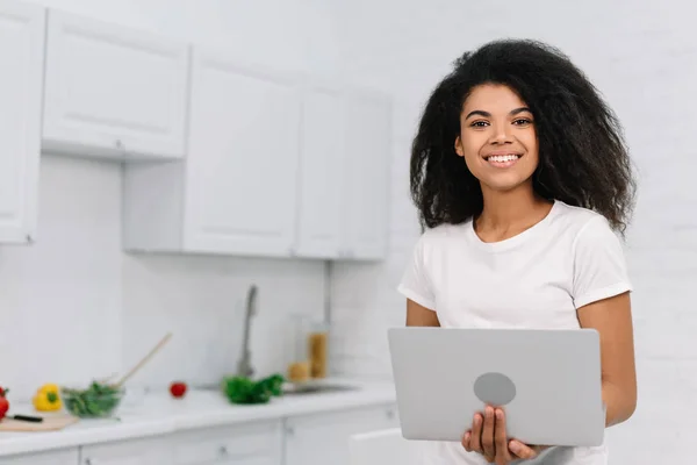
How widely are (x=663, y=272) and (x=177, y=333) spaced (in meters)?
1.88

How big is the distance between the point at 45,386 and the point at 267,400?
0.76 meters

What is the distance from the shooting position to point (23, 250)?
3496 millimetres

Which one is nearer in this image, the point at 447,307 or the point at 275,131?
the point at 447,307

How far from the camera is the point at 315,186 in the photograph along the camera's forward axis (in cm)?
417

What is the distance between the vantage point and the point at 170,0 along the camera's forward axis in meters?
4.00

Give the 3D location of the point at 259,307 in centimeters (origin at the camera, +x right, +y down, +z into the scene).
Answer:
(-38, 32, 442)

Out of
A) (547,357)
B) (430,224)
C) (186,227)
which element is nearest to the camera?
(547,357)

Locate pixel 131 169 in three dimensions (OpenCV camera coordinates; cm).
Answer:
(-81, -24, 381)

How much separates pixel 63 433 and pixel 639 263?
217 centimetres

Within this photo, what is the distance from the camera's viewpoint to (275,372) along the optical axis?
4.45 metres

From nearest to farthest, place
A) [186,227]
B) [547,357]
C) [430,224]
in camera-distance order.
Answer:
[547,357] → [430,224] → [186,227]

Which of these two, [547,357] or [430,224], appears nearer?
[547,357]

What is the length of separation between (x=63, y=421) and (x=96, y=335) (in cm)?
75

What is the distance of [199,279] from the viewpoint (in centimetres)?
414

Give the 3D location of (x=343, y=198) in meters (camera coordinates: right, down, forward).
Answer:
(-0.02, -0.14, 4.31)

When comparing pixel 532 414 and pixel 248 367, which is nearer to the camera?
pixel 532 414

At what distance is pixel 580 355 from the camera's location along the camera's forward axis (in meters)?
1.65

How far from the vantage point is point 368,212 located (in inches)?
175

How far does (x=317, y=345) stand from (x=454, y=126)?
8.20 ft

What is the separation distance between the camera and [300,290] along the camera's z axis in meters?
4.61

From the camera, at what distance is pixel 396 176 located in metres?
4.53

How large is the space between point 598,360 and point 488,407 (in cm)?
20
